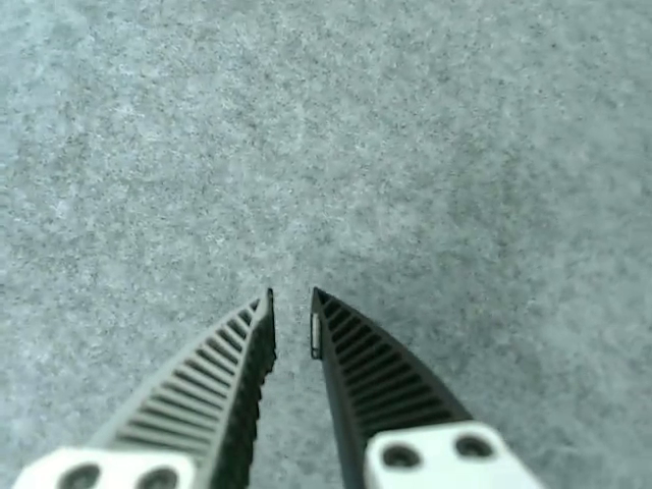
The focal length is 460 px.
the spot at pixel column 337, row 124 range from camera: 194 millimeters
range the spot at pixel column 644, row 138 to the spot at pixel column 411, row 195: 118 millimeters
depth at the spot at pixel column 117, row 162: 177 millimeters
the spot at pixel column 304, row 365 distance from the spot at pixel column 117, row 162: 106 millimeters
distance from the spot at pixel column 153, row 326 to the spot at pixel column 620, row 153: 217 millimeters
